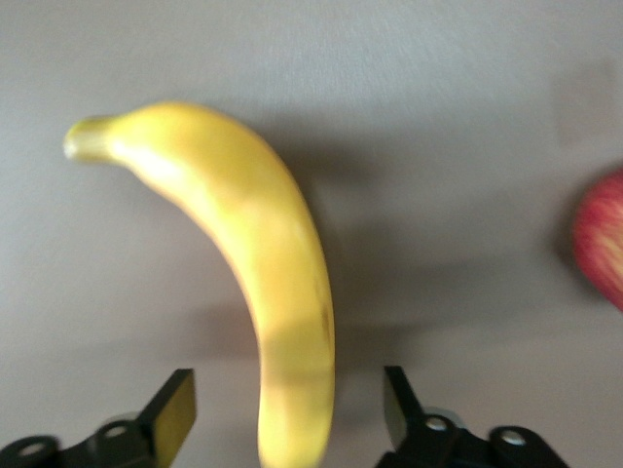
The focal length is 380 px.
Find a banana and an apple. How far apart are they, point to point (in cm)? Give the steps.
Banana: pixel (198, 156), depth: about 12.7 cm
Apple: pixel (598, 221), depth: about 14.4 cm
Offset in the image plane: about 15.0 cm
Depth offset = 14.4 - 12.7 = 1.7 cm
Straight-line distance = sqrt(offset in the image plane^2 + depth offset^2) = sqrt(15.0^2 + 1.7^2) = 15.1 cm
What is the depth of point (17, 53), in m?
0.150
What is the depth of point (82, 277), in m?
0.179
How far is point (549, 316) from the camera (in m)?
0.171
